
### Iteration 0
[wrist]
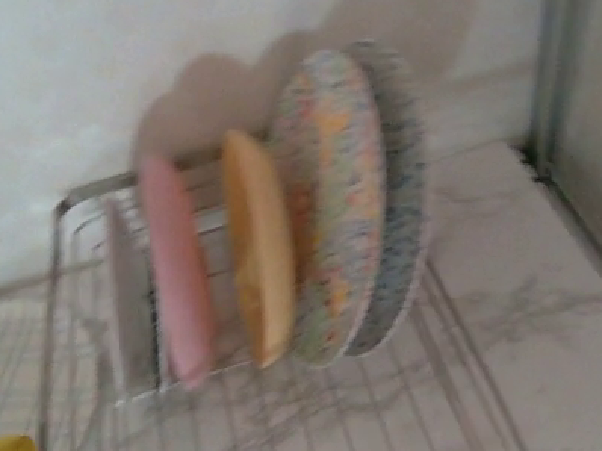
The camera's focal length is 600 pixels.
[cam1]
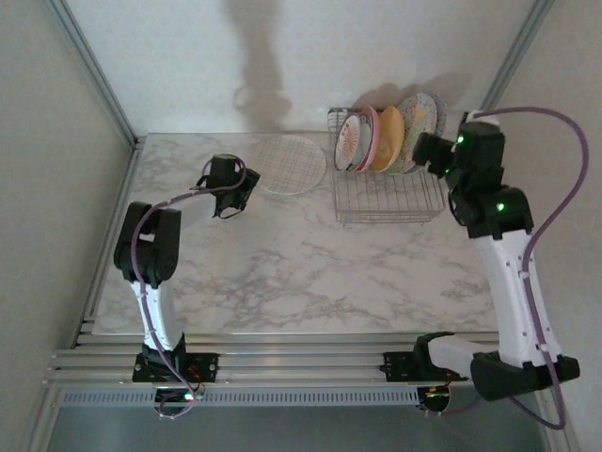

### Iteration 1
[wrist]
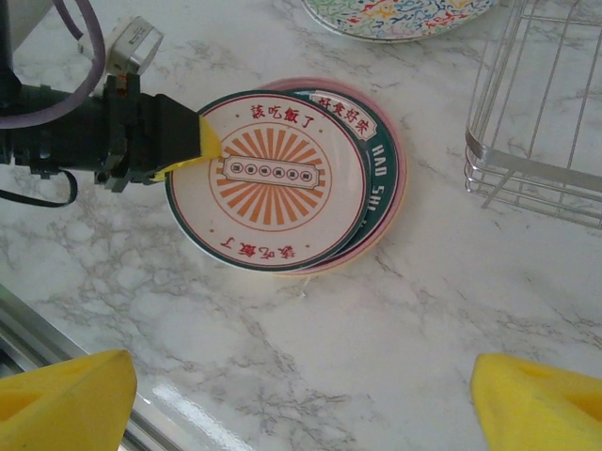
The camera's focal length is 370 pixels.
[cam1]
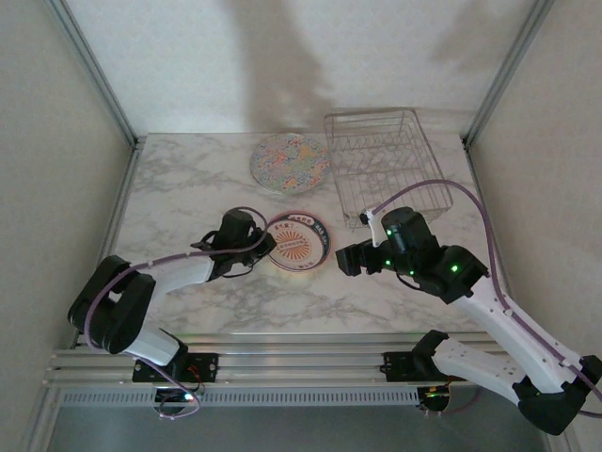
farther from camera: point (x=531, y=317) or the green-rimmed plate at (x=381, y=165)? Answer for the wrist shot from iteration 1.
The green-rimmed plate at (x=381, y=165)
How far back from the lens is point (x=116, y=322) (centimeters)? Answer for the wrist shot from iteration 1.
Approximately 36.8 cm
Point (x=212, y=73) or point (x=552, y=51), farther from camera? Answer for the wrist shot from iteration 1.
Point (x=212, y=73)
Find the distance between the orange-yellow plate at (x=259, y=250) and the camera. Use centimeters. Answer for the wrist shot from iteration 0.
Approximately 41.1 cm
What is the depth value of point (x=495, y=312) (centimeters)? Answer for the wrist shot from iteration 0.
Approximately 54.1 cm
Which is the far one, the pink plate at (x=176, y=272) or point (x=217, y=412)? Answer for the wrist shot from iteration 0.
Point (x=217, y=412)
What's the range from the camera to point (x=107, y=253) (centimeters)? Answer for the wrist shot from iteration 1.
Approximately 39.8 cm
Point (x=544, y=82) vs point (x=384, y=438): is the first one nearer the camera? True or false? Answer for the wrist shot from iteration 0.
False
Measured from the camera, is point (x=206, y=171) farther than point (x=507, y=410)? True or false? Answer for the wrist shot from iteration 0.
True
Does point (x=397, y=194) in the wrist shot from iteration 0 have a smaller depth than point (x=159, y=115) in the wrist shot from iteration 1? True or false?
False
